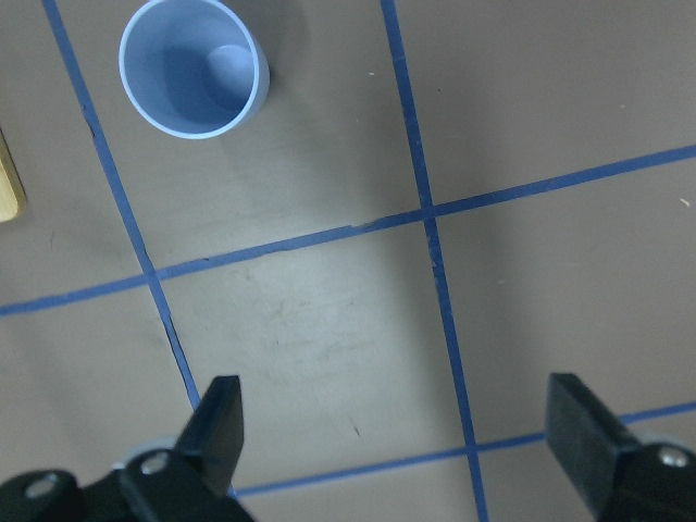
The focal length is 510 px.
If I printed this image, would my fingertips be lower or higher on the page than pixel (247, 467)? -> Higher.
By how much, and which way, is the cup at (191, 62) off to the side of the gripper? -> Left 0.134 m.
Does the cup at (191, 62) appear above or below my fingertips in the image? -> Above.
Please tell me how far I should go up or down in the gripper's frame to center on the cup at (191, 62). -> Up 0.133 m.
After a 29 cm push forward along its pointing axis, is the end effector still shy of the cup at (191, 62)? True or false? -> False.
